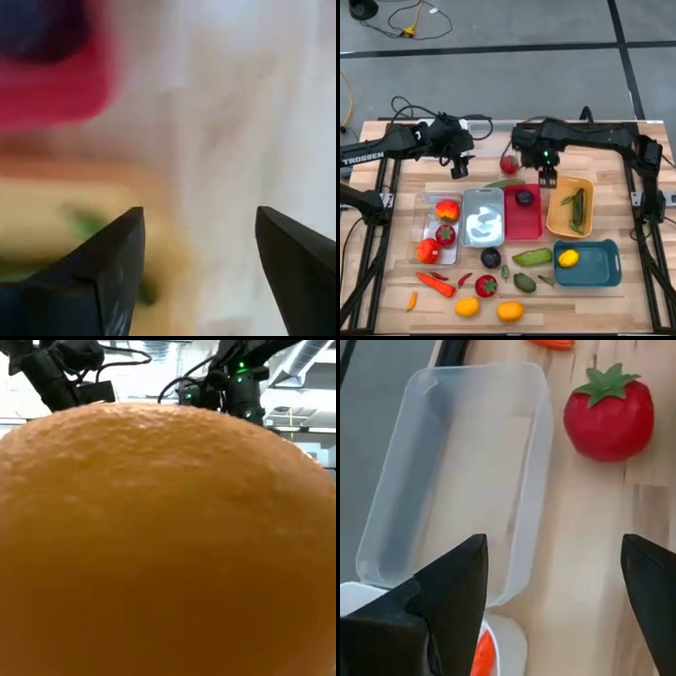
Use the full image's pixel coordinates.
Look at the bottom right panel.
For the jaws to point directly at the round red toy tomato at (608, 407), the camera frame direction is up.
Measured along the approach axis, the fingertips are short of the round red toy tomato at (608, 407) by 5.6 inches.
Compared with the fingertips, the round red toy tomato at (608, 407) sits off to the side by 1.9 inches right.
